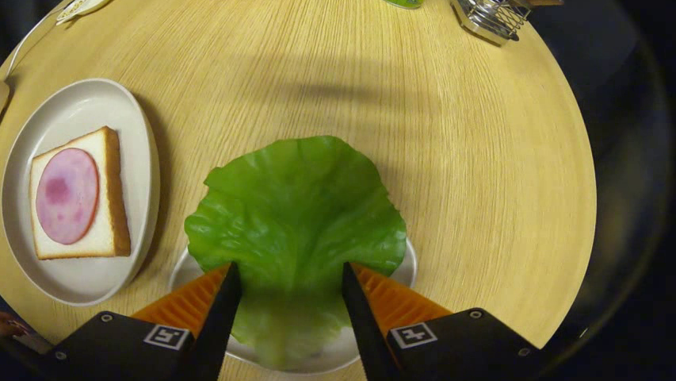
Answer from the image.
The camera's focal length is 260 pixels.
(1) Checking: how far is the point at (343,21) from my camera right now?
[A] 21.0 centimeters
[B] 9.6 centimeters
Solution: A
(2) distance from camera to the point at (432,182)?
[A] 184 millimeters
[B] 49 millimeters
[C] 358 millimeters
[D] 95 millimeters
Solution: A
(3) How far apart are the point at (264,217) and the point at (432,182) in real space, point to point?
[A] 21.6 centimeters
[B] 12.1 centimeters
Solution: B
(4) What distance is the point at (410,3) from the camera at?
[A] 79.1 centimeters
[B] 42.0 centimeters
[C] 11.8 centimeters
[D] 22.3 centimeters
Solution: D
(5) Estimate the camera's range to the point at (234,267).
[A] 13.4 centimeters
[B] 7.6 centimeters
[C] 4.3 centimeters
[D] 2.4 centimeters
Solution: A
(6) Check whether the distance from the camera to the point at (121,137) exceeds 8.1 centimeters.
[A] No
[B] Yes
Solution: B
